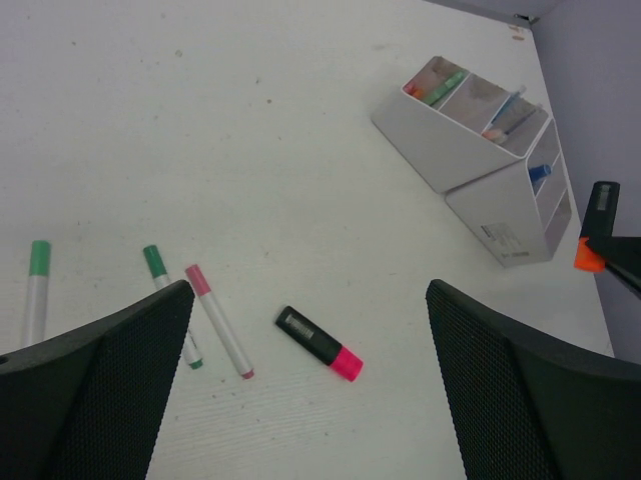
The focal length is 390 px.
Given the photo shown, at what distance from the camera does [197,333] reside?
37.3 centimetres

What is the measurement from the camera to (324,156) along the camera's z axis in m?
0.475

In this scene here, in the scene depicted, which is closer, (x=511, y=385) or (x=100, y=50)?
(x=511, y=385)

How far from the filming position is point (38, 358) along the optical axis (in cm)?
7.8

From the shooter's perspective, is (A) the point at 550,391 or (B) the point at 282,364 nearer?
(A) the point at 550,391

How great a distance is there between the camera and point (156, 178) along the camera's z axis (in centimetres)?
38.7

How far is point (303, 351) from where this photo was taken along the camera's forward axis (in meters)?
0.413

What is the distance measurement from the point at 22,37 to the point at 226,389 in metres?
0.384

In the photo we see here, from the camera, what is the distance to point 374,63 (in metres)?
0.542

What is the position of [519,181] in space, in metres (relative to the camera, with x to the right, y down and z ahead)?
(0.218, -0.070, 0.440)

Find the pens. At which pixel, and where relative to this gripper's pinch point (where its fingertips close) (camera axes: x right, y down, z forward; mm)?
(217, 320), offset (-97, 50, 228)

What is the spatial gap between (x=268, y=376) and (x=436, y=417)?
0.215 meters

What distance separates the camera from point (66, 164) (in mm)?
356

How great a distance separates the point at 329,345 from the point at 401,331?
10.5cm

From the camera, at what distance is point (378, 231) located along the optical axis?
0.484 meters

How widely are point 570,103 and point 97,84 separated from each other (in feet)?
2.488

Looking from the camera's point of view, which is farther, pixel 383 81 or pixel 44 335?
pixel 383 81

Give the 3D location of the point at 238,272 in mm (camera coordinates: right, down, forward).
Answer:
(-90, 30, 402)
